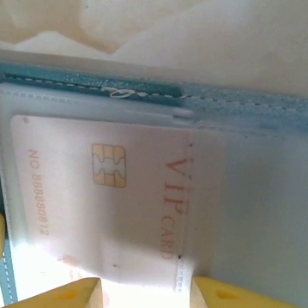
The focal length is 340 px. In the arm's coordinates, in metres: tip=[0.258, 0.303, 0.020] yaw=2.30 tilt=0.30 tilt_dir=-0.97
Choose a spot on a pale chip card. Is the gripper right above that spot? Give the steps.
Pale chip card: at (129, 189)
Where the gripper would land: (150, 285)
Error right in the picture ≈ -0.006 m
Error up in the picture ≈ 0.029 m
Picture right, in the arm's axes = (cos(yaw), sin(yaw)) = (cos(2.30), sin(2.30)) = (-0.666, 0.746)
Picture up, in the arm's axes = (-sin(yaw), cos(yaw)) = (-0.746, -0.666)
Move = error right × picture right + error up × picture up = -0.006 × (-0.666, 0.746) + 0.029 × (-0.746, -0.666) = (-0.018, -0.024) m
Goal = tip + move = (0.258, 0.303) + (-0.018, -0.024) = (0.240, 0.279) m
Distance to move = √((-0.018)² + (-0.024)²) = 0.030 m
Lined up (within 0.02 m)? 0.030 ≥ 0.02, so no
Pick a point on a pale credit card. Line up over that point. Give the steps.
Pale credit card: at (129, 214)
Where the gripper would land: (150, 285)
Error right in the picture ≈ -0.006 m
Error up in the picture ≈ 0.022 m
Picture right, in the arm's axes = (cos(yaw), sin(yaw)) = (cos(2.30), sin(2.30)) = (-0.666, 0.746)
Picture up, in the arm's axes = (-sin(yaw), cos(yaw)) = (-0.746, -0.666)
Move = error right × picture right + error up × picture up = -0.006 × (-0.666, 0.746) + 0.022 × (-0.746, -0.666) = (-0.012, -0.019) m
Goal = tip + move = (0.258, 0.303) + (-0.012, -0.019) = (0.246, 0.284) m
Distance to move = √((-0.012)² + (-0.019)²) = 0.022 m
Lined up before the move (within 0.02 m)? 0.022 ≥ 0.02, so no
